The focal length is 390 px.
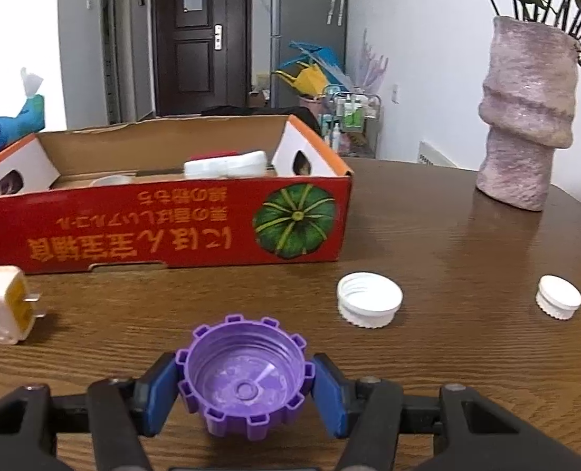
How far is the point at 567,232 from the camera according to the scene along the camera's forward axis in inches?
16.02

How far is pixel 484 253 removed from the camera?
1.099ft

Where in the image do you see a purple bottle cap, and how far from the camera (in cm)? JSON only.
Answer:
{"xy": [244, 376], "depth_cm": 13.8}

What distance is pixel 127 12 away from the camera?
3272 millimetres

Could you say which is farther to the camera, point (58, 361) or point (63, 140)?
point (63, 140)

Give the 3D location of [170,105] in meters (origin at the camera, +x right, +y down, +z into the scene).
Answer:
(-1.410, -1.609, 4.426)

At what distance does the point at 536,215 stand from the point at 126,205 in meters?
0.475

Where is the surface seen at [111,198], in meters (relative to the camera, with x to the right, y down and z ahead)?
(-0.118, -0.026, 0.240)

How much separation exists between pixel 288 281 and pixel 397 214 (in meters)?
0.174

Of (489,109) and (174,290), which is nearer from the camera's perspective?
(174,290)

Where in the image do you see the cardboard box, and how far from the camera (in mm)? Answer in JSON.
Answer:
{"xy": [143, 226], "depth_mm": 256}

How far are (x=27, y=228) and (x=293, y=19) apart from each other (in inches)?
112.86

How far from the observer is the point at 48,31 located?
2.016m

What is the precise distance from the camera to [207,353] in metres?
0.139

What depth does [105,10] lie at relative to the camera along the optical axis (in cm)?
292.0

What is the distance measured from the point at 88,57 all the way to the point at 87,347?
3.208 m

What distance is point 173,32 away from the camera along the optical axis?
403.9cm

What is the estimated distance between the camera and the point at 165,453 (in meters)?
0.147

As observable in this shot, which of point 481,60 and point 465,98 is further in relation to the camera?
point 465,98
